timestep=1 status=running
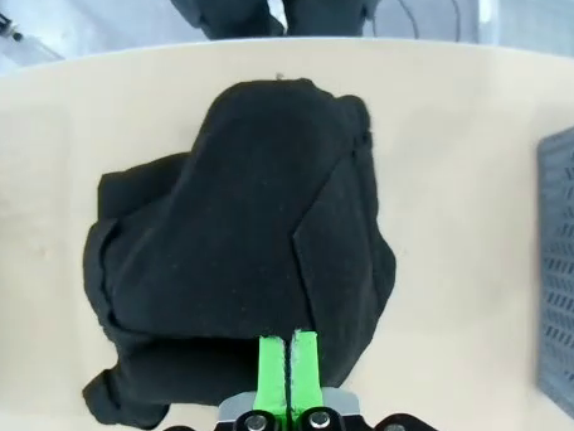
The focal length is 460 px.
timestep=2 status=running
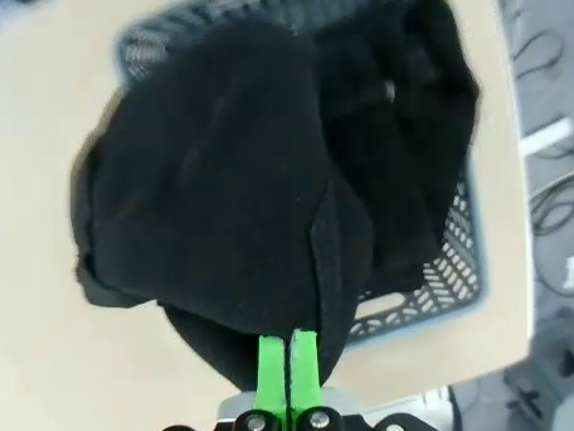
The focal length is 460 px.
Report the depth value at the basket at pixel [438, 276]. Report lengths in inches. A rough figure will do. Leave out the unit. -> 17
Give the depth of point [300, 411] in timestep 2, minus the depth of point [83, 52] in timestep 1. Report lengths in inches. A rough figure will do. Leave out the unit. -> -46
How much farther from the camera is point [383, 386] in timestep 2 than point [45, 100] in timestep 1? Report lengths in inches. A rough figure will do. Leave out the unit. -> 6
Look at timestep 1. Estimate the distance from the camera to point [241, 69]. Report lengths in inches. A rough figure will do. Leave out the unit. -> 16
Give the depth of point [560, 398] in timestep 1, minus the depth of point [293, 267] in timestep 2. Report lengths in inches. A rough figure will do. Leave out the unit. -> 9
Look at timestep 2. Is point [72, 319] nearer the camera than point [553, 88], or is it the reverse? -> point [72, 319]
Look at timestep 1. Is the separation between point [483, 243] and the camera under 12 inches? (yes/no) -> no
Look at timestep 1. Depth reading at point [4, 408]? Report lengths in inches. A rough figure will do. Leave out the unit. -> 16
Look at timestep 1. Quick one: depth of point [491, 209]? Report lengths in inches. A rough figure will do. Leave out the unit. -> 17
